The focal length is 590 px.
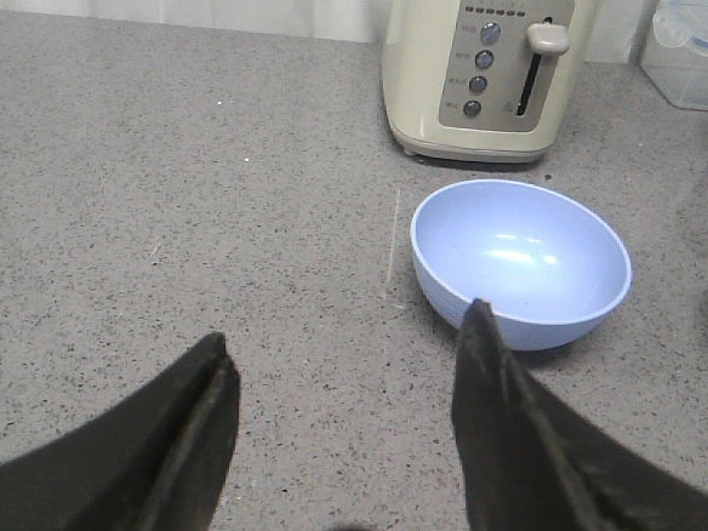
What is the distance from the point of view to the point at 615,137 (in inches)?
22.91

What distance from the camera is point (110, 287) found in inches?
15.18

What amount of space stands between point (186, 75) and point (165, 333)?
0.35 m

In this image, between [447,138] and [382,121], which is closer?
[447,138]

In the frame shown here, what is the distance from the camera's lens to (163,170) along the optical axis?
0.48 metres

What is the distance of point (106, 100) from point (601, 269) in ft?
1.51

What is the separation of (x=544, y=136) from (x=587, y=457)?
45.7 centimetres

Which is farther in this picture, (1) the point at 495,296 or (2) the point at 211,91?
(2) the point at 211,91

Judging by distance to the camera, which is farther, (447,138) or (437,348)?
(447,138)

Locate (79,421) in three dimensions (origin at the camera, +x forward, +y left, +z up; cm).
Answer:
(31.6, 14.3, -8.1)

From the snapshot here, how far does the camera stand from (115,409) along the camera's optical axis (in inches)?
3.34

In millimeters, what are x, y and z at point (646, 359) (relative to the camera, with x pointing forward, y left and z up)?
(376, -183, -59)

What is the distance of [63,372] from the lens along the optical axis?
1.104 feet

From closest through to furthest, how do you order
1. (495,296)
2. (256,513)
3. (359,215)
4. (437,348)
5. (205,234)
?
(256,513) → (437,348) → (495,296) → (205,234) → (359,215)

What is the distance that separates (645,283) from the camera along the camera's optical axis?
429mm

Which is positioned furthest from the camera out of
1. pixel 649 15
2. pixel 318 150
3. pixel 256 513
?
pixel 649 15

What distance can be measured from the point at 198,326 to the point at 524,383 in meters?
0.30

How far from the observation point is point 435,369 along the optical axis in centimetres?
35.8

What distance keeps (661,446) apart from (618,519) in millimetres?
306

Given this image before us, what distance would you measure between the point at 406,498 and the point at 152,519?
0.24m

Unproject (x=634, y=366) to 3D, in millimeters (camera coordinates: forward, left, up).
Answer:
(371, -173, -62)

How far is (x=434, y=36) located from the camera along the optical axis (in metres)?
0.44

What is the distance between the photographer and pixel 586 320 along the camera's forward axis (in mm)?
319
